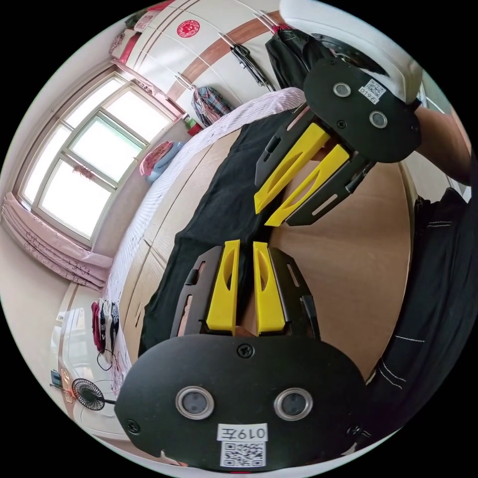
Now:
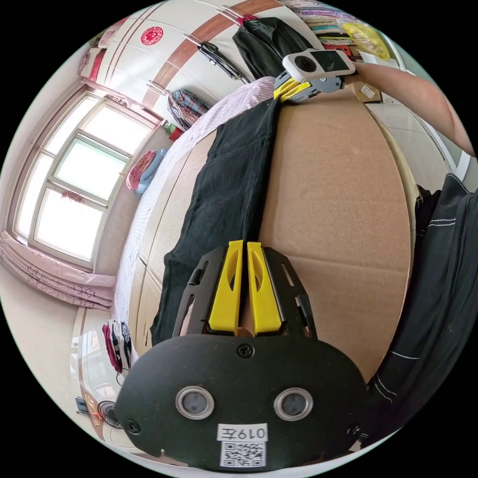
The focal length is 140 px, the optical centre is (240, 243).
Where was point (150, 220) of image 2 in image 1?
[160, 205]
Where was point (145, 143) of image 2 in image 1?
[163, 133]
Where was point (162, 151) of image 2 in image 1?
[180, 143]
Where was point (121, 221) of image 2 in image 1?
[128, 205]
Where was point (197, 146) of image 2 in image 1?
[219, 141]
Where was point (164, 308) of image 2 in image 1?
[164, 285]
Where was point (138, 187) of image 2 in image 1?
[151, 175]
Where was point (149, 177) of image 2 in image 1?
[163, 166]
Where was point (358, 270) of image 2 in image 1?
[362, 251]
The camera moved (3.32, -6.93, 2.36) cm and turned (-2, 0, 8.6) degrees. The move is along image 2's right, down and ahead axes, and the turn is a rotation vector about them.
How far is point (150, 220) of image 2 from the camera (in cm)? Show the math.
In image 1: (160, 205)
Lens distortion: too large to triangulate
Depth by eye: about 111.5 cm
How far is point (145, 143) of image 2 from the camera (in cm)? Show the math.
In image 1: (163, 133)
Lens distortion: too large to triangulate
Depth by eye: about 265.9 cm
